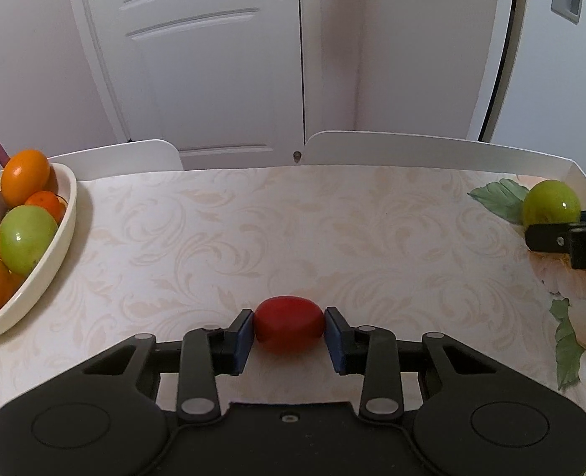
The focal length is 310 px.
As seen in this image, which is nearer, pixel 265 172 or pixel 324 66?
pixel 265 172

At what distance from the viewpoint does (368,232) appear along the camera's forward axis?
0.210 metres

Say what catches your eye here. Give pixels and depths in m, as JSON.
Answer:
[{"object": "small red fruit", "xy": [288, 326], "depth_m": 0.136}, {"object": "cream patterned tablecloth", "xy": [295, 228], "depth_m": 0.214}, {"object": "green fruit", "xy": [27, 238], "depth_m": 0.158}, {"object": "cream bowl", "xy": [62, 223], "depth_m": 0.183}]

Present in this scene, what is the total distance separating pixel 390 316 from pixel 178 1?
3.689 ft

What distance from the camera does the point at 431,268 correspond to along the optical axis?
0.188m

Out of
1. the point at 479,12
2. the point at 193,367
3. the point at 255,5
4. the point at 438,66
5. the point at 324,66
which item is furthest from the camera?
the point at 324,66

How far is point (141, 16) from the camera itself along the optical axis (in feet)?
2.616

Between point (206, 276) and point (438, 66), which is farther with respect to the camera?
point (438, 66)

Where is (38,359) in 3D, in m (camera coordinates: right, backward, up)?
(-0.174, -0.148, -0.082)

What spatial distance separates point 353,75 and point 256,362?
108.2 centimetres

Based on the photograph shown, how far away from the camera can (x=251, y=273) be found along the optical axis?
0.192 meters

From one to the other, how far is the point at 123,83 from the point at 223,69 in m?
0.419

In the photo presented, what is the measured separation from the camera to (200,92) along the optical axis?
3.461 ft

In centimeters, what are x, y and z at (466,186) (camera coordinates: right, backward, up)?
(14.8, -23.5, 4.5)

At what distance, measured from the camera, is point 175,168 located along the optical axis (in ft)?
0.834

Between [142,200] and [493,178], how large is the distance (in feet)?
1.012

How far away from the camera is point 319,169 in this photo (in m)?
0.250

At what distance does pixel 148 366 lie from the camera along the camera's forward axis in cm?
8.0
